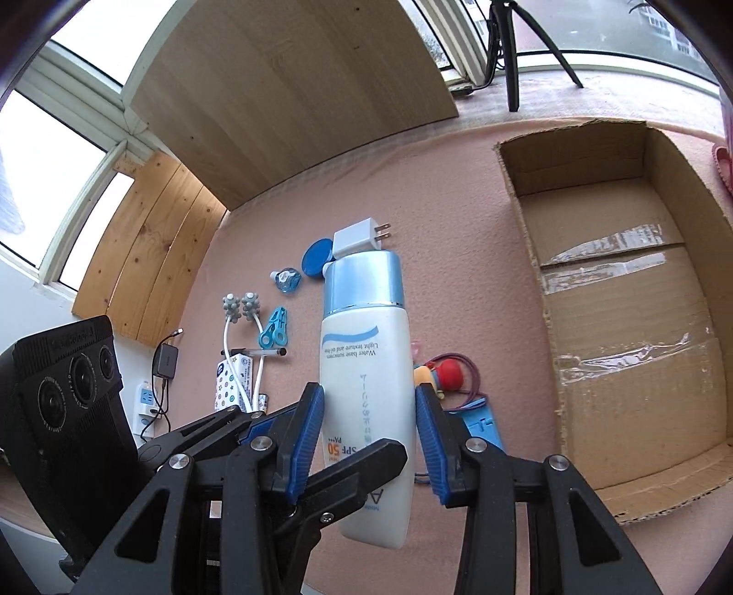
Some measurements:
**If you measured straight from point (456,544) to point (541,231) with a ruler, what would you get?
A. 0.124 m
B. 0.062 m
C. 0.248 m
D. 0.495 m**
C

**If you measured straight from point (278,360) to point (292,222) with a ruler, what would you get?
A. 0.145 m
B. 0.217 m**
B

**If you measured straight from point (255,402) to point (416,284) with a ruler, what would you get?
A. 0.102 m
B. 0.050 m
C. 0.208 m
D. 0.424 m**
C

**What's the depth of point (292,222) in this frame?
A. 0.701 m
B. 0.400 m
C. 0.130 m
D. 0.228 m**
B

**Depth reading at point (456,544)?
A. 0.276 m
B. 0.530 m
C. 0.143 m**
C

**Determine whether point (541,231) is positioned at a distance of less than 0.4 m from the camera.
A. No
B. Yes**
B

